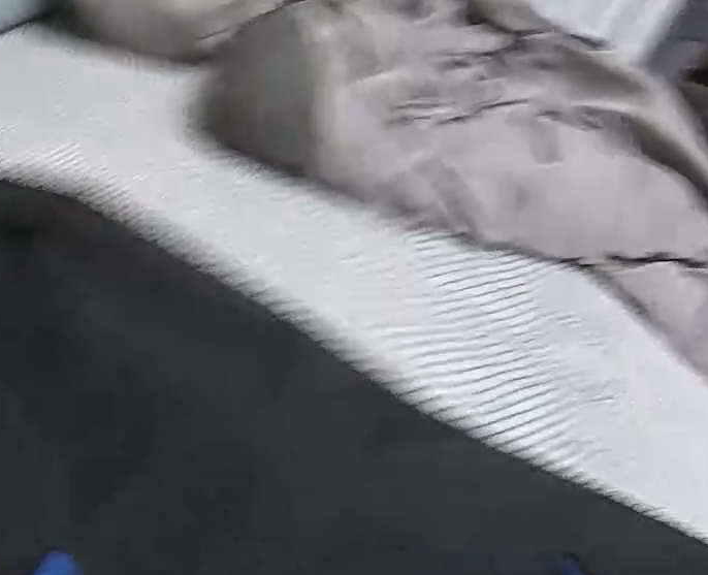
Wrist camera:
Prompt: By how much does the camera's distance to the blanket seen at column 487, row 69 exceed its distance to pixel column 308, row 142?
Response: Around 25.7 centimetres.

Prompt: Give me the depth of pixel column 198, row 90.
Response: Around 65.0 centimetres.

Prompt: Along the viewing direction, how far away is pixel column 525, row 94?
Response: Around 79.5 centimetres.

Prompt: Which has the larger depth value, pixel column 461, row 11 or pixel column 171, row 178?
Response: Pixel column 461, row 11.

Prompt: closer one? pixel column 660, row 158 / pixel column 365, row 46
Response: Pixel column 365, row 46.

